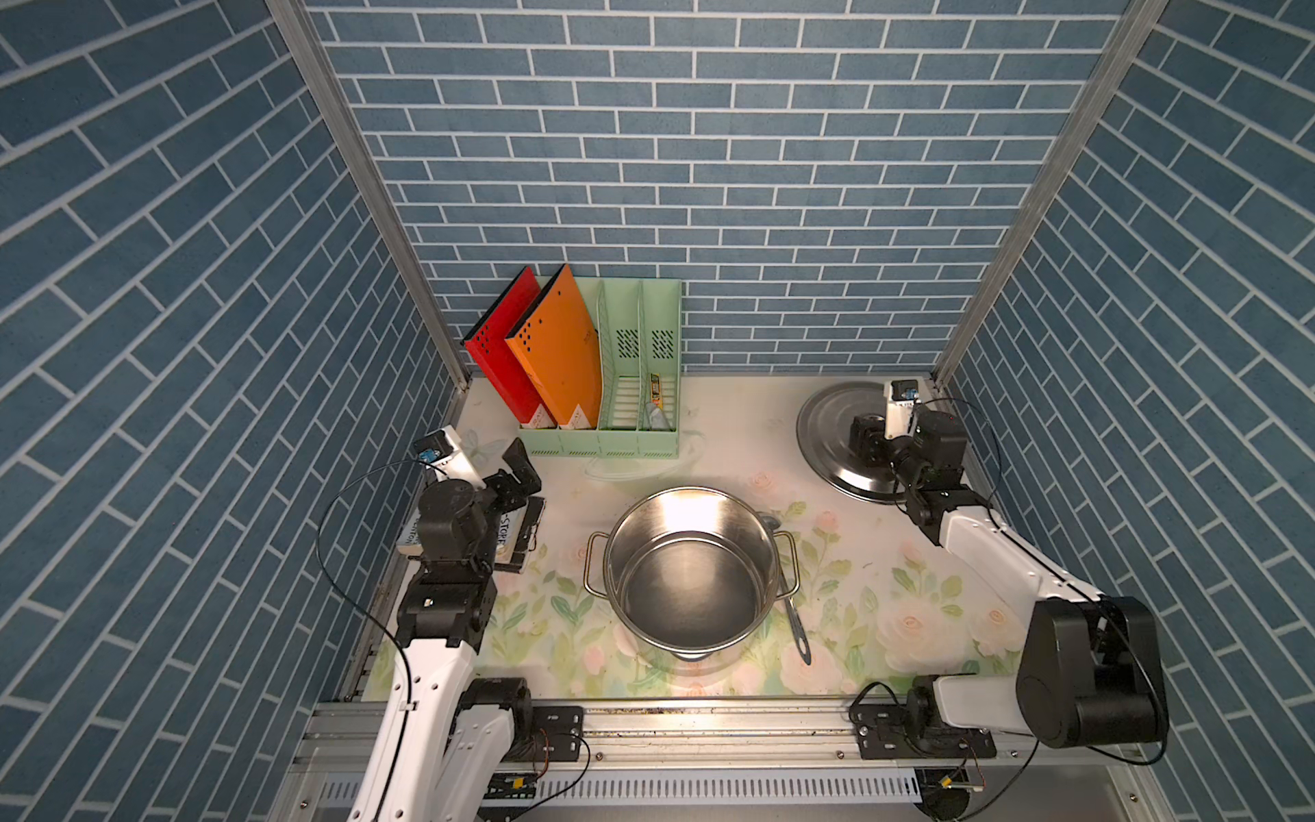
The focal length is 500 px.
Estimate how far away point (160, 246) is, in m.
0.537
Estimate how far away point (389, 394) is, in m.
0.969
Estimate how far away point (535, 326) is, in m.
0.902
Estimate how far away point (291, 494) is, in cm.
72.2
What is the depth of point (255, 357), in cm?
66.2
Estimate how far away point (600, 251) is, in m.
1.007
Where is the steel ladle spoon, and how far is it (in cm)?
(800, 638), 84.0 cm
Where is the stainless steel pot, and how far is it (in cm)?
(691, 573), 92.6 cm
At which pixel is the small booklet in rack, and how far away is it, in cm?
(658, 420), 111.9 cm
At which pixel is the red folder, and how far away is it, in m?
(487, 344), 0.887 m
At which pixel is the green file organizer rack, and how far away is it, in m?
(630, 318), 1.066 m
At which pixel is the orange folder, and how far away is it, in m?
(553, 345), 0.917 m
